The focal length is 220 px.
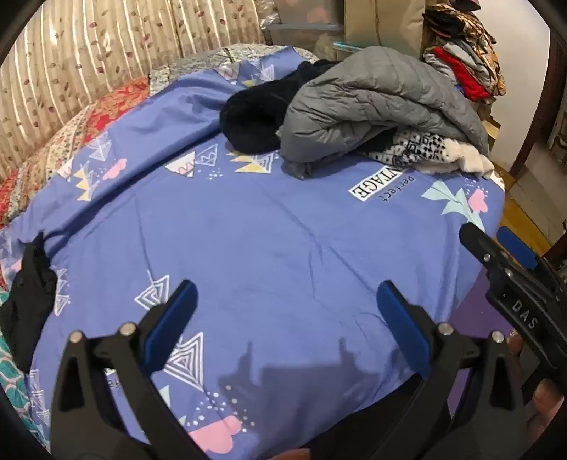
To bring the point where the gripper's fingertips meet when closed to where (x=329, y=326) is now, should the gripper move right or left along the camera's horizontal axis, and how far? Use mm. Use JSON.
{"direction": "right", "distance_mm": 54}

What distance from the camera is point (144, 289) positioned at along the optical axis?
1.000ft

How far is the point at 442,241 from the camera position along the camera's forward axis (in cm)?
28.0

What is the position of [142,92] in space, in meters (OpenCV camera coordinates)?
(-0.501, -0.464, 0.534)

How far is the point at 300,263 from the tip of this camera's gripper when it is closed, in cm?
17.8

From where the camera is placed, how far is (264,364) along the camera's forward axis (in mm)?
227

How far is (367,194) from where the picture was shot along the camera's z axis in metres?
0.363

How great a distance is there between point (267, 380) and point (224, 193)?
333 mm

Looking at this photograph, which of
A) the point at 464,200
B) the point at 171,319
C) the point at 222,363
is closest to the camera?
the point at 171,319

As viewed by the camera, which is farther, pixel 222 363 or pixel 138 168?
pixel 138 168

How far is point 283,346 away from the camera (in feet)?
0.787

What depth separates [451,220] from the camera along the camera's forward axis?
0.960 feet

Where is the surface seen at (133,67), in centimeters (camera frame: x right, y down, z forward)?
(-83.6, -86.6, 73.3)

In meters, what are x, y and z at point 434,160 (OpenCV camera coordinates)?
(0.280, -0.121, 0.330)

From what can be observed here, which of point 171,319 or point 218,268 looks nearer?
point 171,319

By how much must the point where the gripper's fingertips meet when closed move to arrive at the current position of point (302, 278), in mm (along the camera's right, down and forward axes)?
(23, 38, 162)

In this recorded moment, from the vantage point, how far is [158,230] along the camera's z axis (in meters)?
0.377

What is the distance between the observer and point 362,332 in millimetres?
236

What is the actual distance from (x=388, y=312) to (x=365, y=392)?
190 millimetres

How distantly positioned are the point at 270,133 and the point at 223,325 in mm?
386

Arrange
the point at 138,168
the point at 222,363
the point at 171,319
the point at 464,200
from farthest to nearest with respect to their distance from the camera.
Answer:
the point at 138,168, the point at 464,200, the point at 222,363, the point at 171,319

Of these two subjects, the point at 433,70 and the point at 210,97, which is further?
the point at 210,97

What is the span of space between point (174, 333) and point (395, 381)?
0.869ft

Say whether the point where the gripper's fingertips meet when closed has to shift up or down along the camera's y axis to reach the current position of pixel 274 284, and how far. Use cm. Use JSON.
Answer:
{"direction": "down", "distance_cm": 4.7}

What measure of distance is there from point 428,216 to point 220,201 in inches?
14.72

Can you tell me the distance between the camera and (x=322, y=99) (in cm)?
31.5

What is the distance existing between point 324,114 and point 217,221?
256mm
